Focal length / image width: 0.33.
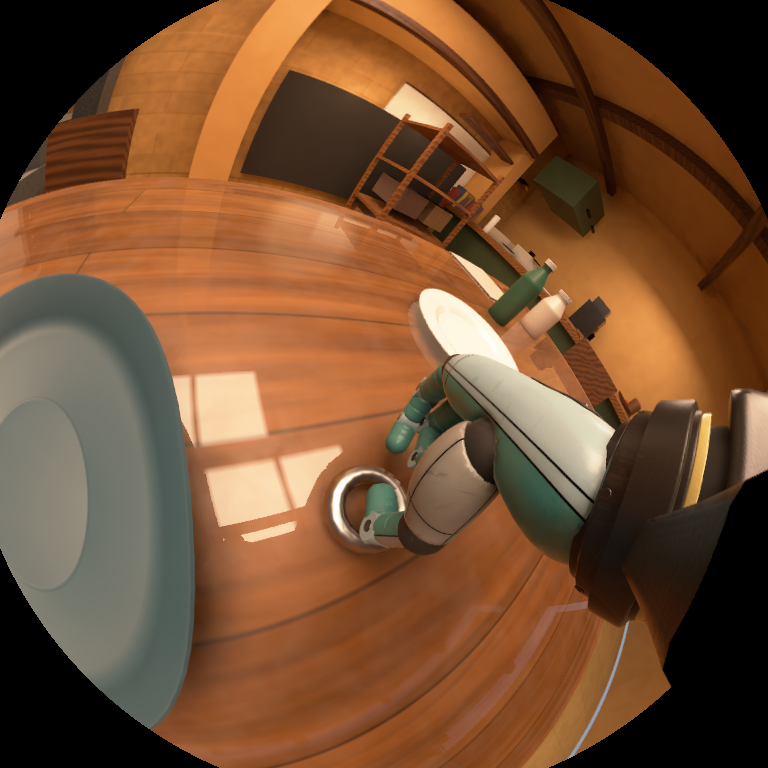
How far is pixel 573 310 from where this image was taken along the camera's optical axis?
302.0 centimetres

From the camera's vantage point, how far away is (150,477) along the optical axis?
0.09 m

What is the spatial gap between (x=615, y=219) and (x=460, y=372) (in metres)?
4.80

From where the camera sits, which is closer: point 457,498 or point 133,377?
point 457,498

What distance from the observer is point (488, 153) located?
2231mm

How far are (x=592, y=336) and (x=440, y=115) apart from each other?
3.39 m

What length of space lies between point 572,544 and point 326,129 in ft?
10.03

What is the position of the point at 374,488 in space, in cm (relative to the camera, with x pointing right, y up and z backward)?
(-0.6, -6.9, -15.7)

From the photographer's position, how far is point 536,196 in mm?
3033

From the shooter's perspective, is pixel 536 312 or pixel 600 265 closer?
pixel 536 312

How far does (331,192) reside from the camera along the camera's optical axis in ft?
7.45

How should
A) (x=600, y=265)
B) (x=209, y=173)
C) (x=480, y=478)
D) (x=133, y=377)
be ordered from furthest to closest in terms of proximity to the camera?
(x=600, y=265)
(x=209, y=173)
(x=133, y=377)
(x=480, y=478)

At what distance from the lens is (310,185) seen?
209.1 cm

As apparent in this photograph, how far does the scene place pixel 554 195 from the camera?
6.986 ft

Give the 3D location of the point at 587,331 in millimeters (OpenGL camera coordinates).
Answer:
(2678, 691, -2506)

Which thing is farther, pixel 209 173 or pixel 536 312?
pixel 209 173

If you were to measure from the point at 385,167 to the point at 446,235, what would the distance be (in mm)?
1129

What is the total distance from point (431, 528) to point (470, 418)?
0.05 metres

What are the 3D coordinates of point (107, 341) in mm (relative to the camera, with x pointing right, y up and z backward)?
(-203, 31, -102)

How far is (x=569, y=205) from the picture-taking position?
6.556 feet

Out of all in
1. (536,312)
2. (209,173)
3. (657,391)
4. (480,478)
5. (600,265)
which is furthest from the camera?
(600,265)

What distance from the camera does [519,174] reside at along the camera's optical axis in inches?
86.66

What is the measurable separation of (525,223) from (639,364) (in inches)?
118.72
